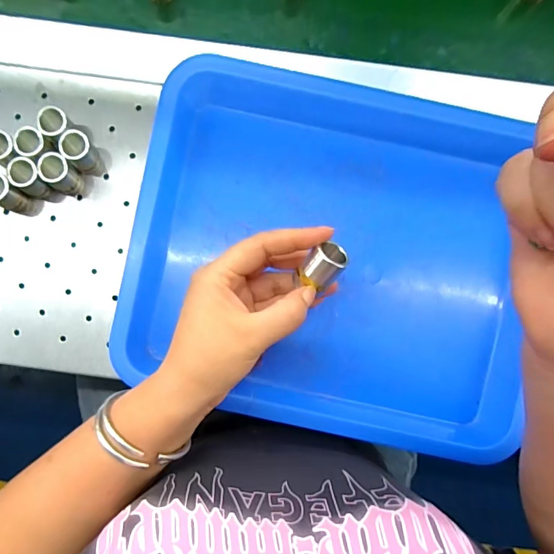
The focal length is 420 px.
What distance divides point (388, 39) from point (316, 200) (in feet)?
0.507

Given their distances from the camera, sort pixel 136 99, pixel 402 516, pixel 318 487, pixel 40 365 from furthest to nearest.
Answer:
pixel 136 99 → pixel 40 365 → pixel 318 487 → pixel 402 516

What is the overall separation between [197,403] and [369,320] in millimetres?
174

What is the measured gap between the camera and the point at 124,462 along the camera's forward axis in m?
0.245

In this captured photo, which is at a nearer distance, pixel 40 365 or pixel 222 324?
pixel 222 324

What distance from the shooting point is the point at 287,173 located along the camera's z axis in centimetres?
35.4

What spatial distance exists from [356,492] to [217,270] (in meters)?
0.167

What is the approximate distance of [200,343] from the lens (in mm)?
237

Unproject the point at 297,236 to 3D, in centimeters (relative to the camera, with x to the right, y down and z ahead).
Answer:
(1.1, -2.2, 25.3)

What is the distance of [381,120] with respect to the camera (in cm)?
33.1

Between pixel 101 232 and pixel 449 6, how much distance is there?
1.162 ft

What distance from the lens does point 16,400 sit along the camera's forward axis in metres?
0.994

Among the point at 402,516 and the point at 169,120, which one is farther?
the point at 169,120

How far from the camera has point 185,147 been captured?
1.126 feet

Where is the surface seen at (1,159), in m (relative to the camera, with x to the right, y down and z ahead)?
(-0.214, -0.089, 0.319)

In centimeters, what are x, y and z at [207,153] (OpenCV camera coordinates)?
(-5.7, -9.6, 34.8)

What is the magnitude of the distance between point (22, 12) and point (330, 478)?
450 mm

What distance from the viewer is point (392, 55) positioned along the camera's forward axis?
1.287 feet

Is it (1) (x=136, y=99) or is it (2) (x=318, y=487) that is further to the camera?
(1) (x=136, y=99)

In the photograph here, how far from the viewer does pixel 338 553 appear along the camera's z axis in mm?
212

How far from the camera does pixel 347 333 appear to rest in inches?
13.91

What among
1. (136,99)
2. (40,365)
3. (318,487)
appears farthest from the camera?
(136,99)

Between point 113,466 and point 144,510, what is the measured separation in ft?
0.128
